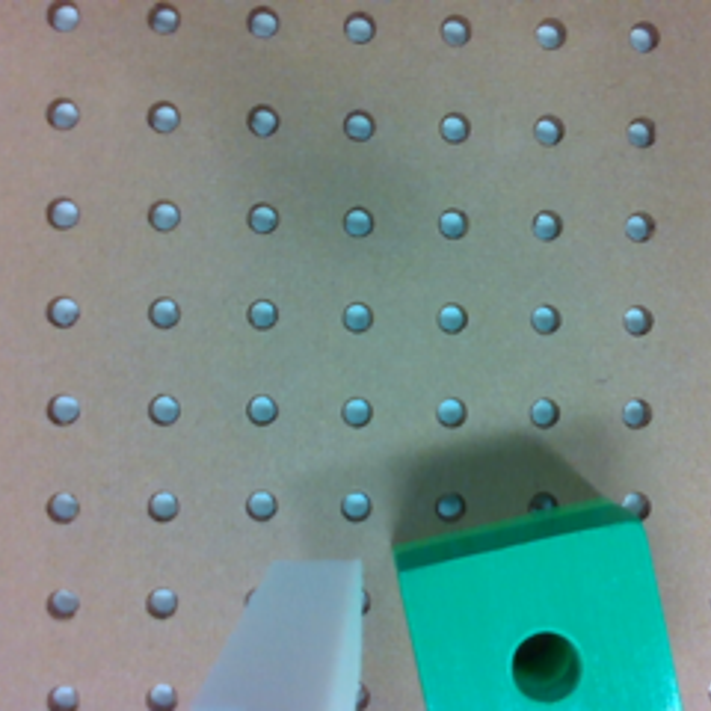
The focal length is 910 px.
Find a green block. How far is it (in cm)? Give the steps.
Pixel: (534, 611)
Edge pixels: (416, 650), (659, 600)
Apparent size = sqrt((659 - 416)^2 + (650 - 600)^2) = 248 px
Physical size: about 5.9 cm
Depth = focal length * physical size / apparent size = 910 * 5.9 / 248 = 21.6 cm
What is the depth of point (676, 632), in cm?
25.0
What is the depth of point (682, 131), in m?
0.247
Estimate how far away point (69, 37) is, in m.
0.235
